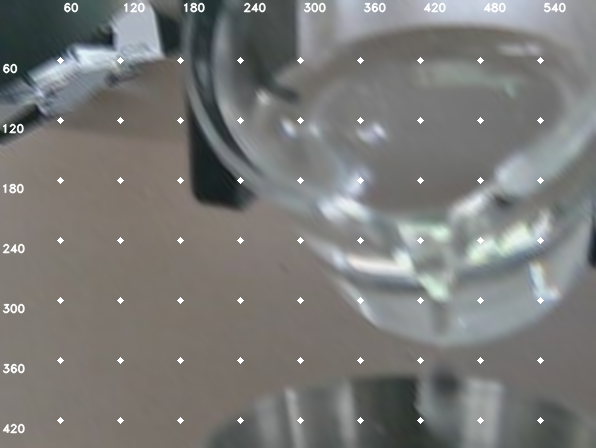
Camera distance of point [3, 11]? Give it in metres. Approx. 0.902m.
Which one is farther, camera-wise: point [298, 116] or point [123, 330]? Point [123, 330].
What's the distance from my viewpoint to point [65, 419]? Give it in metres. Approx. 0.477m.
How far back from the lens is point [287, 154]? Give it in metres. Approx. 0.125m.
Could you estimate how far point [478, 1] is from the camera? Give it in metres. Approx. 0.125m.
